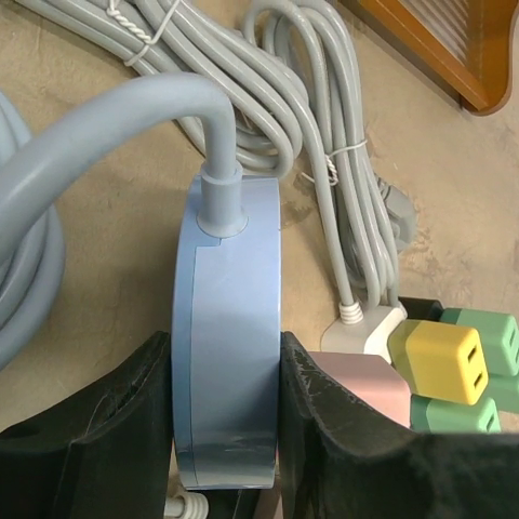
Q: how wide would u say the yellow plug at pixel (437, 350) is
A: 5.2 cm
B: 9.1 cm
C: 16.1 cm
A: A
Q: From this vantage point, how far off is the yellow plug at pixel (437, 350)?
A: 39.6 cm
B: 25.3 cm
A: B
